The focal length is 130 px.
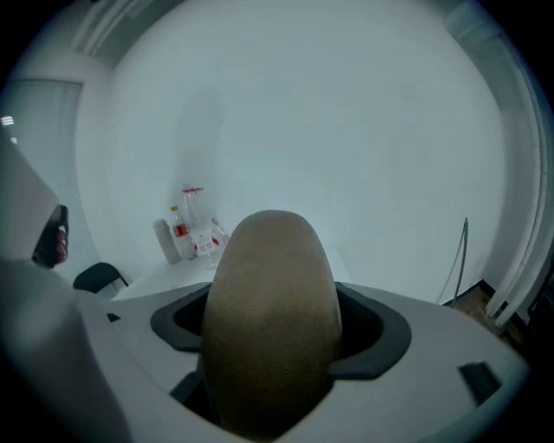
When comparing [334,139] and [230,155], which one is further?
[230,155]

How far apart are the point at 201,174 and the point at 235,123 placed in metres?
0.239

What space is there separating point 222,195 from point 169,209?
12.39 inches

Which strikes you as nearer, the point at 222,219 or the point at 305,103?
the point at 305,103

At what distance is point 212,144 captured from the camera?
16.98 inches

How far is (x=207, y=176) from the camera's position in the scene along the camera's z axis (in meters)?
0.470

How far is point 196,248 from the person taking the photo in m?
0.420

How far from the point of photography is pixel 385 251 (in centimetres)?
46.0

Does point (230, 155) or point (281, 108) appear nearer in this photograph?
point (281, 108)

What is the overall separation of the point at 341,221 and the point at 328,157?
23.0 centimetres

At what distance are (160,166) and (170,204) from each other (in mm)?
192

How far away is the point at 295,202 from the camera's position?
0.460 metres

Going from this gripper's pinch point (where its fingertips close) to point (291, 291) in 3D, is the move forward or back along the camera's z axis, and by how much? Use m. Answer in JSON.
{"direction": "back", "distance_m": 0.044}

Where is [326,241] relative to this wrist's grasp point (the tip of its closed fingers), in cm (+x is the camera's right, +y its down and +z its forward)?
(19.9, 3.6, 37.9)

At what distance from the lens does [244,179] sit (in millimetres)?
460

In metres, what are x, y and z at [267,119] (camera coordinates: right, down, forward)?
(-0.035, -0.340, 0.384)

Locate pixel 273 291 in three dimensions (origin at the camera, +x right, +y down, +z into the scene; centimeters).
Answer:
(-0.2, 3.7, 6.2)

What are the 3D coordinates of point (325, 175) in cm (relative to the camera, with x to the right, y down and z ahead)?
(16.2, -14.9, 41.7)

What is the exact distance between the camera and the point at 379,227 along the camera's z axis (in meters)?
0.436

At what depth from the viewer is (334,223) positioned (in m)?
0.462

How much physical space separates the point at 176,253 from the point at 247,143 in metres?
0.582

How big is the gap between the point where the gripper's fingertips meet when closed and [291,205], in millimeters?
377

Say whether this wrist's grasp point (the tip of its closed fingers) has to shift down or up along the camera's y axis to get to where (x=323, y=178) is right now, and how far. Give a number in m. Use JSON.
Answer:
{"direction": "up", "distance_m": 0.191}

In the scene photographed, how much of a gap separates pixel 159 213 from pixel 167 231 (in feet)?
0.510

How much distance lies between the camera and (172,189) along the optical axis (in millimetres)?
500
